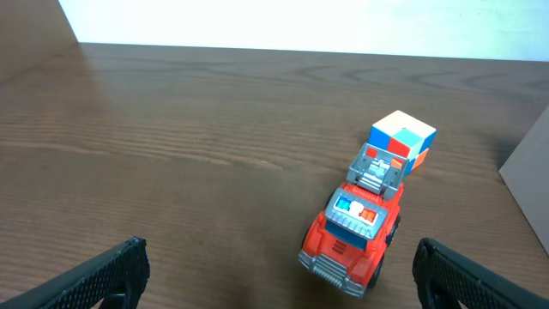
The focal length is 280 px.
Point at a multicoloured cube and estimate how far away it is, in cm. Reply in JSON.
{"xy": [401, 134], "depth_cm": 29.4}
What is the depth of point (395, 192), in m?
0.203
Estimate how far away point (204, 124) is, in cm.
39.7
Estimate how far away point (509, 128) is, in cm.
38.1
